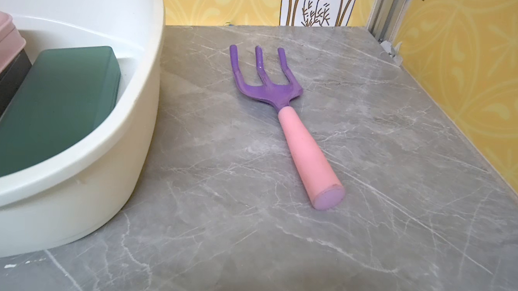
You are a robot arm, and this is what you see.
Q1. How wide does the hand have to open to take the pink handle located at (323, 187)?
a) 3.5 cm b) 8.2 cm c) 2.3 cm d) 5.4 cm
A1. c

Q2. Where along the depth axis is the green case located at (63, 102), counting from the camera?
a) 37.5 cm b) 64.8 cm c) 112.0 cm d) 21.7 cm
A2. d

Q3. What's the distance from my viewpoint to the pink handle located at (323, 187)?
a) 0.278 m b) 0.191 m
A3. b

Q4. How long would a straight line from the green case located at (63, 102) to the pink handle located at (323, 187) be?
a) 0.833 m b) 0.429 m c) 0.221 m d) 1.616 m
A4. c

